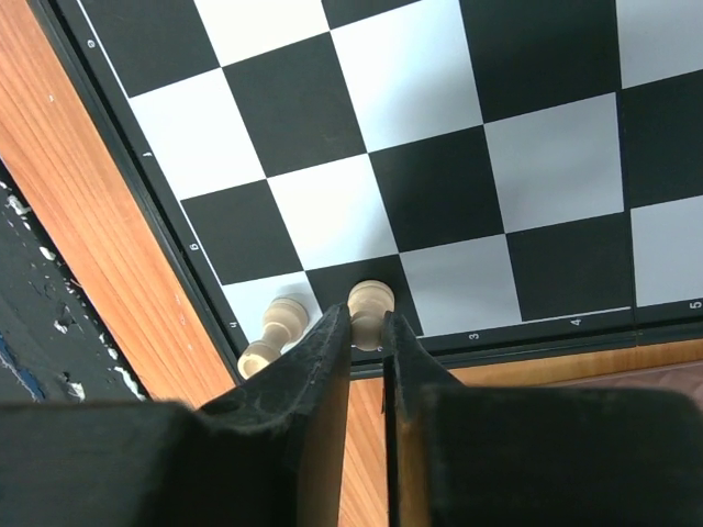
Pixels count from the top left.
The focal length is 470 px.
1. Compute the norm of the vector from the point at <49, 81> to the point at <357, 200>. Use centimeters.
About 12.6 cm, straight-line.
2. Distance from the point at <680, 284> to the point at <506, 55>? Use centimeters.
Straight line: 9.1 cm.
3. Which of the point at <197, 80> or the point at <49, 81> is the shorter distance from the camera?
It looks like the point at <197, 80> is nearer.
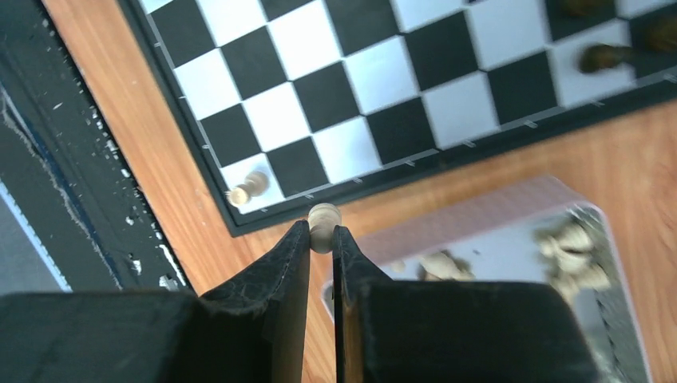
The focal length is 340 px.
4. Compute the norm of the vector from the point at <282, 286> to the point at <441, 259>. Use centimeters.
About 18.3 cm, straight-line.
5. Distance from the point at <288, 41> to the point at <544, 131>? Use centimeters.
Straight line: 16.0 cm.
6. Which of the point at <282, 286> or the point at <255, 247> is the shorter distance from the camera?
It looks like the point at <282, 286> is nearer.
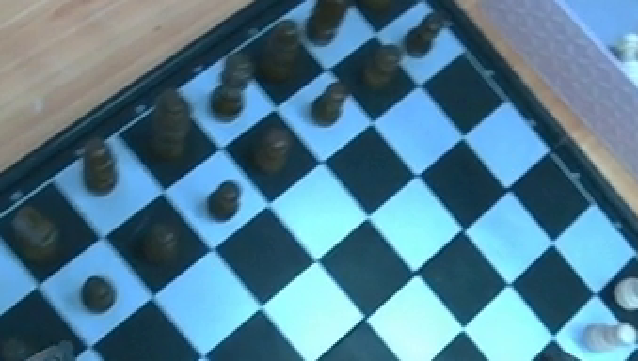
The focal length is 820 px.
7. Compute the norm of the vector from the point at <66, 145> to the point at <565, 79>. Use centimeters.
About 27.4 cm, straight-line.
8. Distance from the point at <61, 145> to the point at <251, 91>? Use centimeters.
Straight line: 9.6 cm.
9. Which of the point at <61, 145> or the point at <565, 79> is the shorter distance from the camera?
It looks like the point at <61, 145> is nearer.
